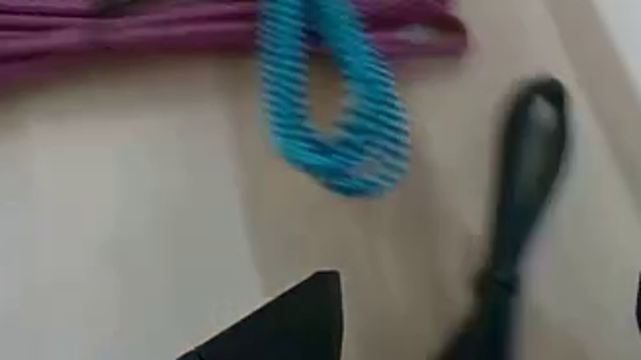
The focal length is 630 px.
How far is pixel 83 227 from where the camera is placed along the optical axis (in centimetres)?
14.3

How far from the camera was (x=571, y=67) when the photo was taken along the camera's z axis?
0.519 ft

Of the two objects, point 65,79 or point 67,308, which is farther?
point 65,79

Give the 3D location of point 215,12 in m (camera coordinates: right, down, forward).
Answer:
(-0.024, -0.040, 0.159)

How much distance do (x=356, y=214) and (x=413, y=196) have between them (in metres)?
0.014

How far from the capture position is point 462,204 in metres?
0.144

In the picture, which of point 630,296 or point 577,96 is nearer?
point 630,296

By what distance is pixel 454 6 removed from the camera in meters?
0.165

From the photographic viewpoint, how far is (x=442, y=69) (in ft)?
0.518

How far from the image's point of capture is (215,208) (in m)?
0.145

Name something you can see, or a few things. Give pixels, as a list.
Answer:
- black cable (509, 227)

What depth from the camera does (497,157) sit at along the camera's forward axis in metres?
0.148

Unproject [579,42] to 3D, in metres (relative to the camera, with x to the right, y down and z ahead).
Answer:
(0.069, -0.037, 0.161)

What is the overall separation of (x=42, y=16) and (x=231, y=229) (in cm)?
6.7

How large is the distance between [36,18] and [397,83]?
8.4 centimetres

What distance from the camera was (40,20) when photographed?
157 mm

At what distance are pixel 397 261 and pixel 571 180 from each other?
1.86 inches

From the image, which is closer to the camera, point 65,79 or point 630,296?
point 630,296
